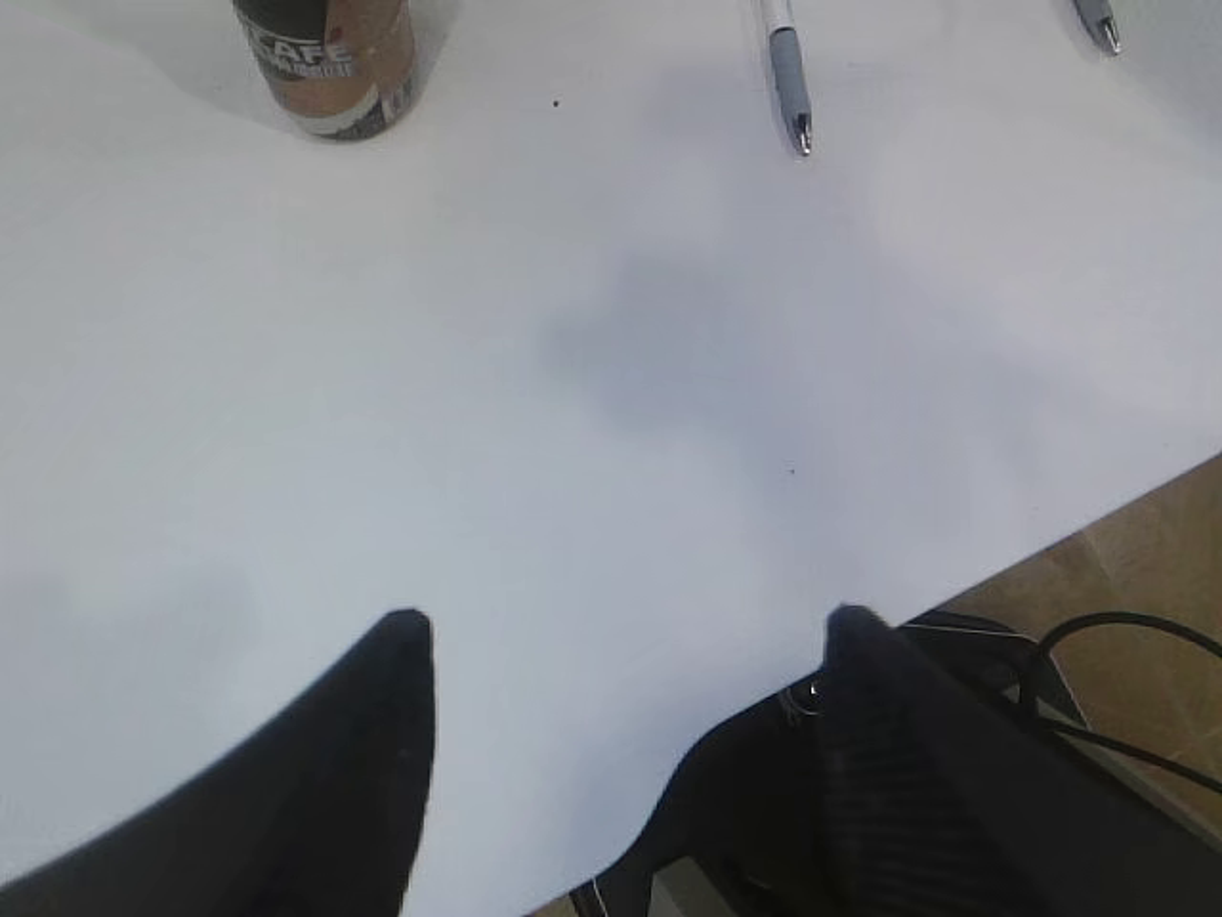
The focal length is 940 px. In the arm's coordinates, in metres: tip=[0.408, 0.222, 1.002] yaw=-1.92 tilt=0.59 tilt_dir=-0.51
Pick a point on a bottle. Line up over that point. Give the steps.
Bottle: at (337, 58)
Going straight down, the gripper lands at: (553, 646)
Error right in the image ≈ -0.079 m
Error up in the image ≈ 0.195 m
Image right, in the arm's axes = (cos(yaw), sin(yaw)) = (cos(-1.92), sin(-1.92)) = (-0.342, -0.940)
Image up, in the arm's axes = (-sin(yaw), cos(yaw)) = (0.940, -0.342)
Move = error right · image right + error up · image up = -0.079 · (-0.342, -0.940) + 0.195 · (0.940, -0.342) = (0.210, 0.008) m
Goal = tip + move = (0.408, 0.222) + (0.210, 0.008) = (0.618, 0.230) m
Distance to move = √(0.210² + 0.008²) = 0.210 m
Already lined up (within 0.02 m)? 0.210 ≥ 0.02, so no
